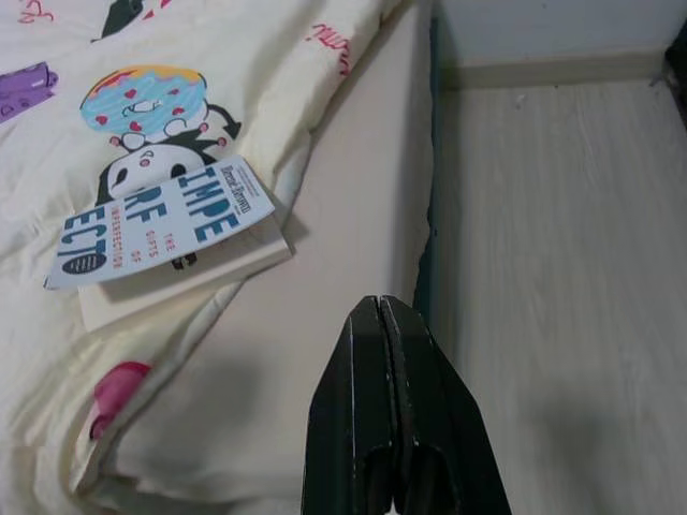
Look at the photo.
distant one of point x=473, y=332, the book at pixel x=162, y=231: Point x=473, y=332.
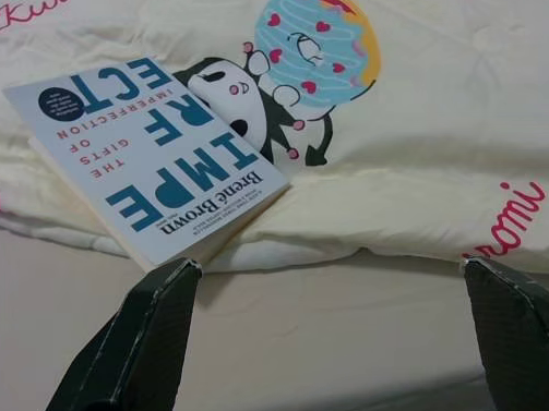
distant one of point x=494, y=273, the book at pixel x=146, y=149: The book at pixel x=146, y=149.
